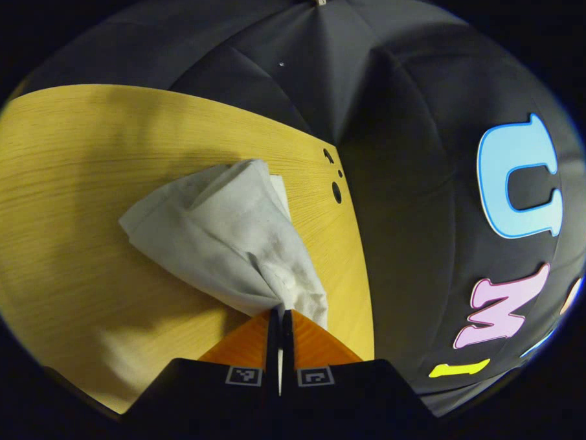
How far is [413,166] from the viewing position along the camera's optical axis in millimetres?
415

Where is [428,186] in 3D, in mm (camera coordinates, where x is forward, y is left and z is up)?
(400, -316, 86)

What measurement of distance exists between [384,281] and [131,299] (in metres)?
0.59

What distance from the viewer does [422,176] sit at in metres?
0.41

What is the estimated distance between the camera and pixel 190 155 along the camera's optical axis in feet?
0.50

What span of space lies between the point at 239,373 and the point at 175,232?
3.99 inches

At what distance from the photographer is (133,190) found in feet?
0.35

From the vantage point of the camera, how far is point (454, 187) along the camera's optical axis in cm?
35.3

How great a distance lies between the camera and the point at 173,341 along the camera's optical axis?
10.2 centimetres

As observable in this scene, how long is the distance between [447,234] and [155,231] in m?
0.53

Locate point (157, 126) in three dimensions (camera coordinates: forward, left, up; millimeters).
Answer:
(125, 109, 87)

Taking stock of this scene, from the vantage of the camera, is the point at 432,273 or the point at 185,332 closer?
the point at 185,332

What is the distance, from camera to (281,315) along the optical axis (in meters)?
0.13

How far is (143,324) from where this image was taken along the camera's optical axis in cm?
9.0

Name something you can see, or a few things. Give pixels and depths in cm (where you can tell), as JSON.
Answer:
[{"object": "table", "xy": [62, 197]}, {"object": "black cloth wall", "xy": [418, 146], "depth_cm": 38.6}, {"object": "trousers", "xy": [230, 237], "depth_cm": 14.6}]

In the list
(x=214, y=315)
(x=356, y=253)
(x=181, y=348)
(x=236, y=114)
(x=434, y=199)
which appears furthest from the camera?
(x=356, y=253)

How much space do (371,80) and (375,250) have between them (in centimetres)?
52.2
